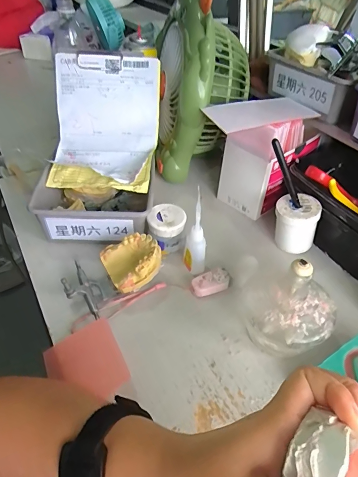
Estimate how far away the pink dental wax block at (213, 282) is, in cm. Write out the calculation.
Endpoints: (191, 288), (229, 275)
True span ≈ 4.8 cm
Apparent span = √((229 - 191)² + (288 - 275)²) = 40 px
Focal length ≈ 350 px
Depth = focal length · true span / apparent span = 350 · 4.8 / 40 = 42.0 cm
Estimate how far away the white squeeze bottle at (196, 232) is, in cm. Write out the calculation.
Endpoints: (199, 185), (192, 275)
True span ≈ 10.5 cm
Apparent span = √((199 - 192)² + (275 - 185)²) = 90 px
Depth = focal length · true span / apparent span = 350 · 10.5 / 90 = 40.8 cm
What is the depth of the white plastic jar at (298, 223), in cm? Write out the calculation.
Endpoints: (299, 193), (299, 254)
True span ≈ 8.3 cm
Apparent span = 254 - 193 = 61 px
Depth = focal length · true span / apparent span = 350 · 8.3 / 61 = 47.6 cm
